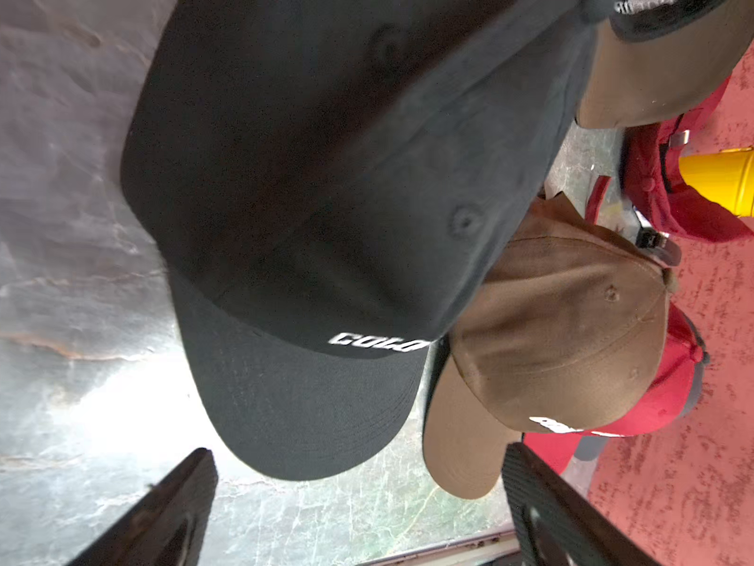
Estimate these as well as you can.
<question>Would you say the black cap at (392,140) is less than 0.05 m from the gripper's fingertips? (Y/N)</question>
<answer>N</answer>
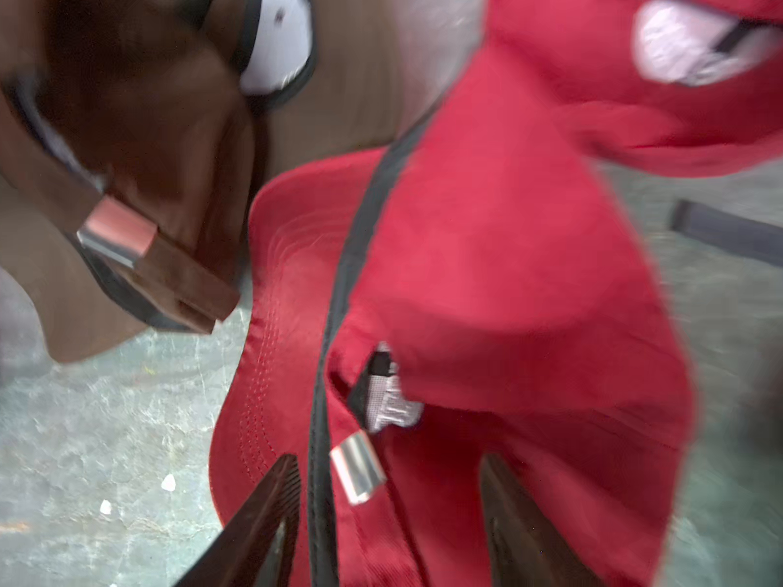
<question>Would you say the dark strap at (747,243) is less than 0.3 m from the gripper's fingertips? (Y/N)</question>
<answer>Y</answer>
